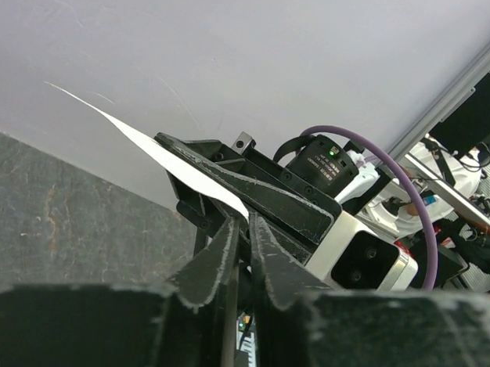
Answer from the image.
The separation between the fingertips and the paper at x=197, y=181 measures 4.7 cm.
